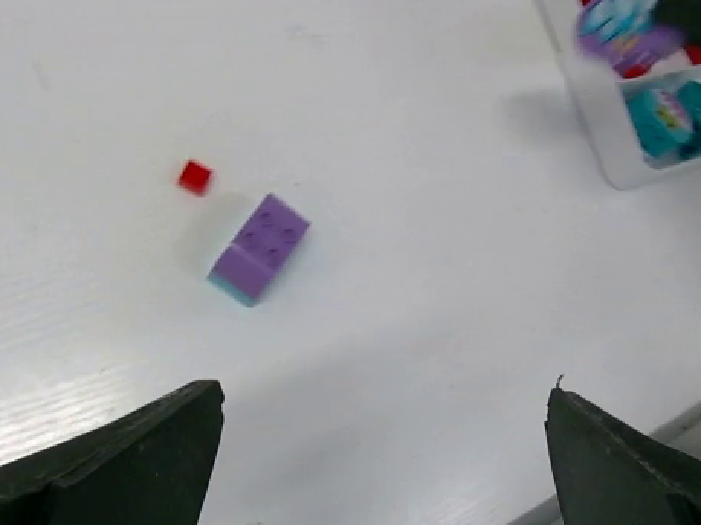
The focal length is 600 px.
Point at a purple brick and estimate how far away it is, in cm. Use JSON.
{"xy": [257, 254], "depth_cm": 35.0}
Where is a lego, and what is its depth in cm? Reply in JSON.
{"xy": [196, 177], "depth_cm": 37.1}
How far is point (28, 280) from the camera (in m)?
0.33
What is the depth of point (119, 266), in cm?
35.1
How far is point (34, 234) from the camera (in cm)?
33.4
